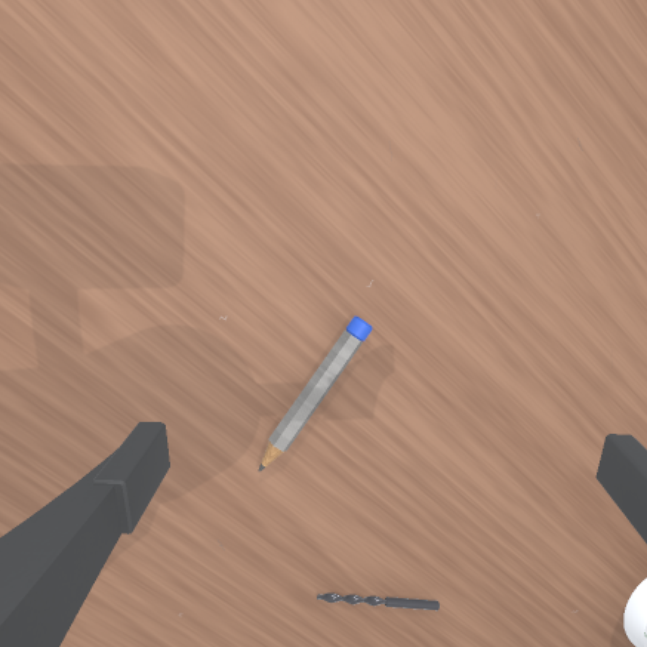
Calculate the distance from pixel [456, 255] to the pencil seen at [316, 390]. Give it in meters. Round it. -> 0.09 meters
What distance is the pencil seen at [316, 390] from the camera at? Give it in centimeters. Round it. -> 22 centimeters
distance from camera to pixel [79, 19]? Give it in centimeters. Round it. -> 19 centimeters
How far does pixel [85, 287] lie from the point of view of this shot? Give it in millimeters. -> 206 millimeters
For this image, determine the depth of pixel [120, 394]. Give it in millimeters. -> 214 millimeters
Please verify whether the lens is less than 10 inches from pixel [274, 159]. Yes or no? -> Yes
